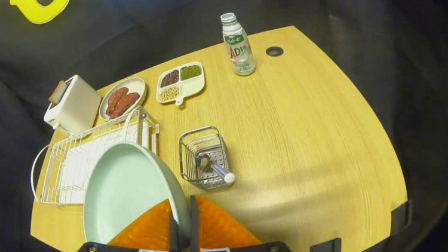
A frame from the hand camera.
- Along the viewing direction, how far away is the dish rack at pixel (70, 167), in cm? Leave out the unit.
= 48.3
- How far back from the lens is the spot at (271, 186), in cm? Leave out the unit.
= 34.2
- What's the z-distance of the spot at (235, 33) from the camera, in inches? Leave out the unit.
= 15.9
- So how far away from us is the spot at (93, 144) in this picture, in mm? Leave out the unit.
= 509
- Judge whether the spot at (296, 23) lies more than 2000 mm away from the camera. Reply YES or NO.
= NO
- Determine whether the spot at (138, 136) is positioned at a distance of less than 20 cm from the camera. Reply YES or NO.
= NO
